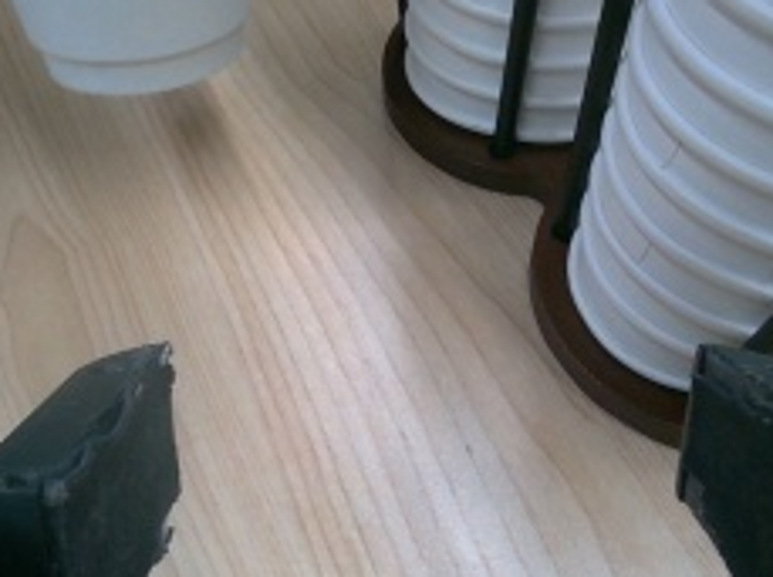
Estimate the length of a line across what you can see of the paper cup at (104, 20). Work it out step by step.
Actual size ≈ 6.1 cm
Edges: (21, 20), (244, 20)
Size in pixels = 244 - 21 = 223 px
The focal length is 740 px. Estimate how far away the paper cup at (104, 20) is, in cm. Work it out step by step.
Distance from the camera = focal length × actual size / size in pixels = 740 × 6.1 / 223 = 20.2 cm
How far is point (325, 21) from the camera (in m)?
0.29
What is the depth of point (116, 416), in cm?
8.0
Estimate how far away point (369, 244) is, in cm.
23.3
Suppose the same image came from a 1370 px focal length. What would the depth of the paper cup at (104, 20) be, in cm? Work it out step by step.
Distance from the camera = focal length × actual size / size in pixels = 1370 × 6.1 / 223 = 37.5 cm
